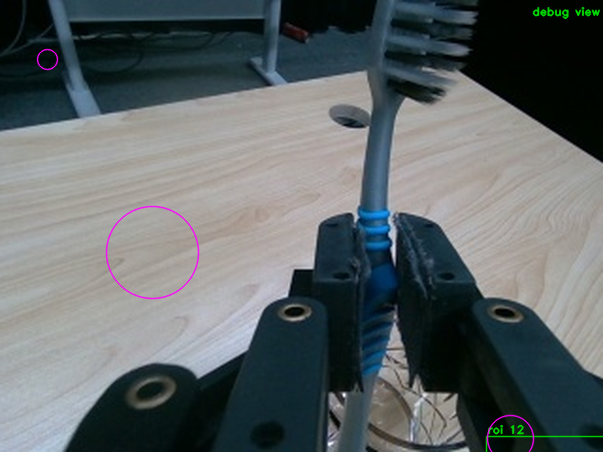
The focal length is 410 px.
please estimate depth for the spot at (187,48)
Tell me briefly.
Roughly 1897 mm.

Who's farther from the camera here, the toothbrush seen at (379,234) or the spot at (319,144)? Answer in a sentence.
The spot at (319,144) is the farther one.

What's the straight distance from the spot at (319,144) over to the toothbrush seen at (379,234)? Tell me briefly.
~324 mm

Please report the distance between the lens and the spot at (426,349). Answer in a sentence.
Its depth is about 77 mm.

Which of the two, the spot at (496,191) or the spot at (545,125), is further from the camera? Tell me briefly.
the spot at (545,125)

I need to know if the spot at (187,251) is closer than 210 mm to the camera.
No

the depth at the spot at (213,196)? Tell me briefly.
Approximately 339 mm.

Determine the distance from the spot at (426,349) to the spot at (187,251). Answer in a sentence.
I'd say 244 mm.

